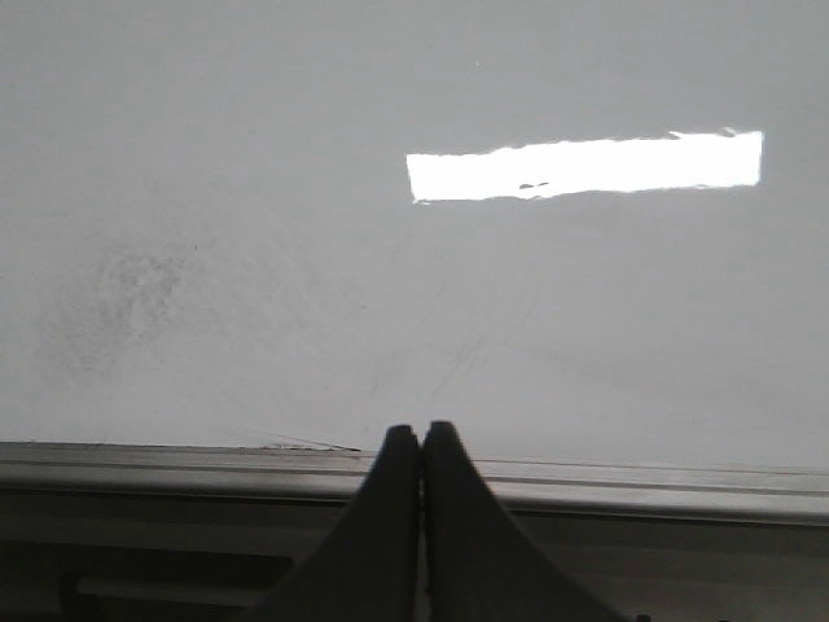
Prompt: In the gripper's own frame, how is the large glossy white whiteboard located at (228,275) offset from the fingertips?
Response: 9.8 centimetres to the left; 3.5 centimetres down; 21.8 centimetres forward

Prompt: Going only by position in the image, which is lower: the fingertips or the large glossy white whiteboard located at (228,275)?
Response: the fingertips

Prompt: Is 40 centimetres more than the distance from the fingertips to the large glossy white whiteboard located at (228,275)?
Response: yep

